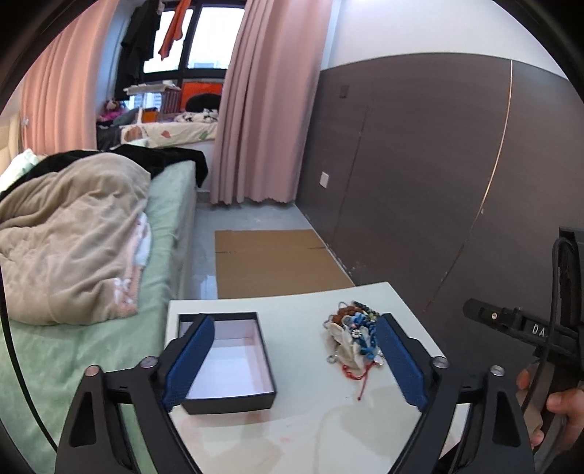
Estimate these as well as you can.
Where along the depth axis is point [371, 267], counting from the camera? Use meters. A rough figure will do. 1.03 m
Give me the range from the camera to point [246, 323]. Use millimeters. 284 mm
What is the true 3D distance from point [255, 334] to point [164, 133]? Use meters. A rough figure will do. 1.63 m
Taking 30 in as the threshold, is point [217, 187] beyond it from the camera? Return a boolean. true
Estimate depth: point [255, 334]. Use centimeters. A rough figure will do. 28 cm
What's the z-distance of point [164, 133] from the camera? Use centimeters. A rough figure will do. 125 cm
